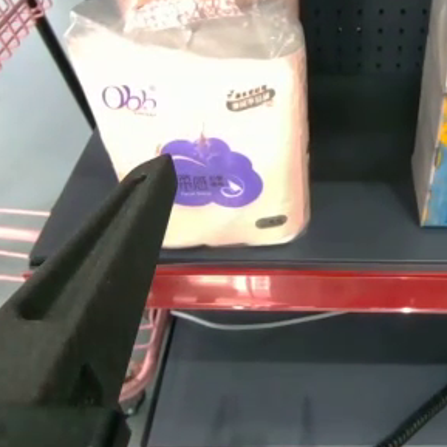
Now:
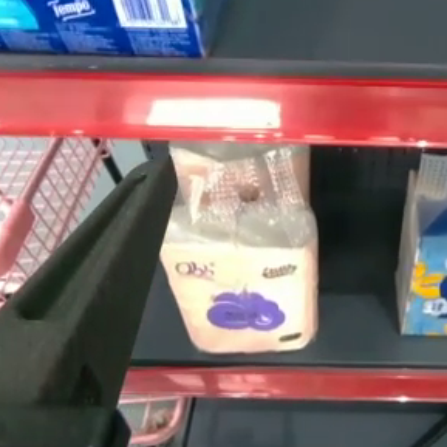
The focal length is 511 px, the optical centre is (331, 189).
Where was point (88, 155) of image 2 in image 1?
out of view
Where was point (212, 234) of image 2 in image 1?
[153, 42]
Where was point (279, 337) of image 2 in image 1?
[255, 222]
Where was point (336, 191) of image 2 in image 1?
[335, 73]
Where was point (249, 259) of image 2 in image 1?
[207, 78]
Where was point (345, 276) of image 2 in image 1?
[346, 161]
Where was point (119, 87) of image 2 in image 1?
out of view
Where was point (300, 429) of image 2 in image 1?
[292, 383]
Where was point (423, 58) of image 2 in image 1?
out of view
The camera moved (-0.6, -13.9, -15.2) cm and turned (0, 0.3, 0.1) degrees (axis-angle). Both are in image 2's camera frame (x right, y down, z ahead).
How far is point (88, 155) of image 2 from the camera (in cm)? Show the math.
In image 1: out of view, so can't triangulate
Estimated depth ≈ 63.4 cm
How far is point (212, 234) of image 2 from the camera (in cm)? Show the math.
In image 1: (153, 42)
Lens distortion: small
With the camera's turn undone = (153, 42) rotated by (0, -0.3, -0.1) degrees = (150, 42)
Disparity in y = 42 - 234 = -192 px
Pixels from centre = 42 - 189 = -147 px
Depth = (focal length × move down - pixels from centre × move ahead) / disparity = (511 × (-13.9) - (-147) × (-15.2)) / (-192) = (-7102.9 - 2234.4) / (-192) = -9337.3 / (-192) = 48.6 cm
